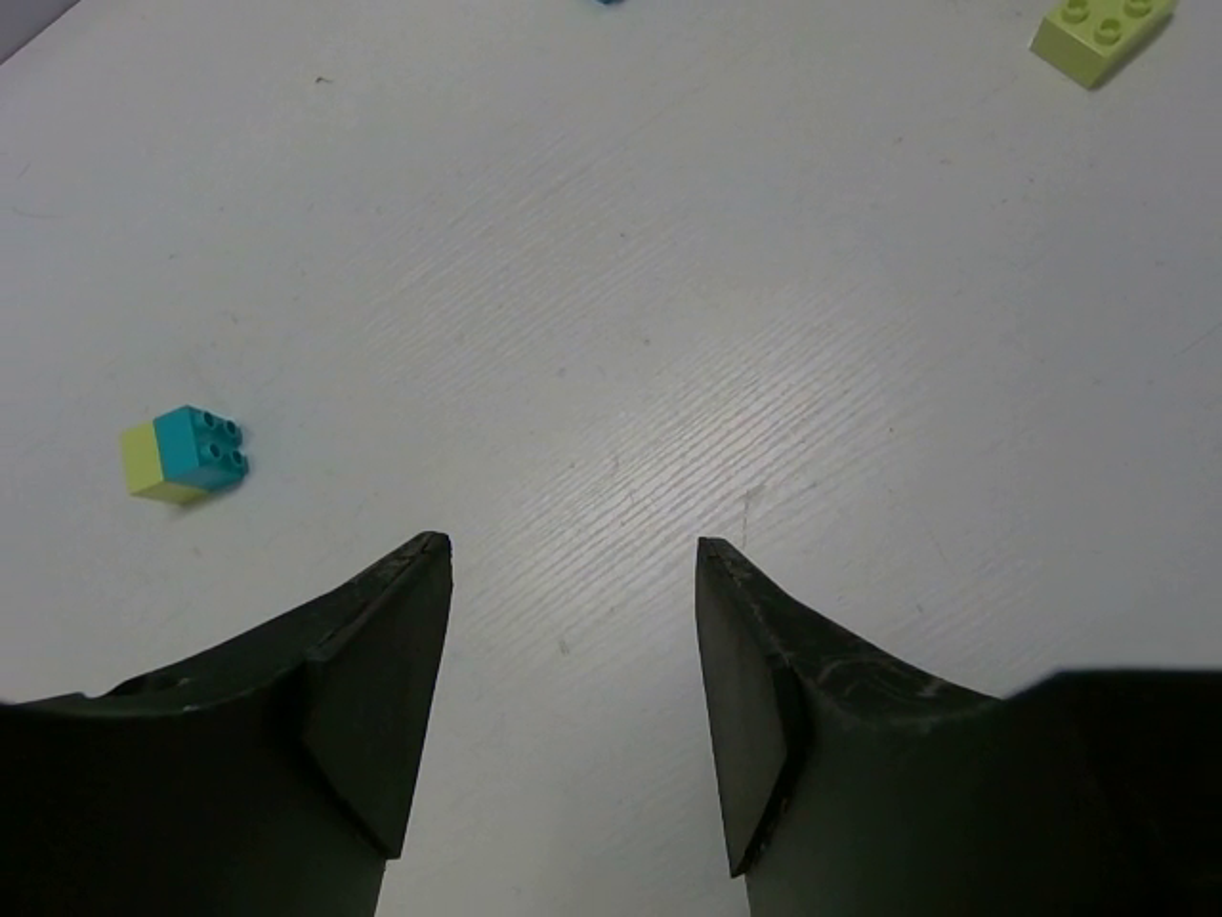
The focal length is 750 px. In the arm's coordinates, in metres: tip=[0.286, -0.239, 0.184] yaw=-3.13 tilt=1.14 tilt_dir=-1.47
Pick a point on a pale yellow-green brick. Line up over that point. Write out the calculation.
Pale yellow-green brick: pixel (1102, 33)
Spot straight below the gripper: (664, 604)
Offset right in the image ≈ 0.183 m
Offset up in the image ≈ 0.222 m
Image right, in the arm's axes = (cos(yaw), sin(yaw)) = (cos(-3.13), sin(-3.13)) = (-1.000, -0.012)
Image up, in the arm's axes = (-sin(yaw), cos(yaw)) = (0.012, -1.000)
Move = offset right × image right + offset up × image up = 0.183 × (-1.000, -0.012) + 0.222 × (0.012, -1.000) = (-0.180, -0.224) m
New position = tip + move = (0.286, -0.239) + (-0.180, -0.224) = (0.106, -0.463) m
Distance to move = √((-0.180)² + (-0.224)²) = 0.287 m
Lined up already (within 0.02 m)? 0.287 ≥ 0.02, so no
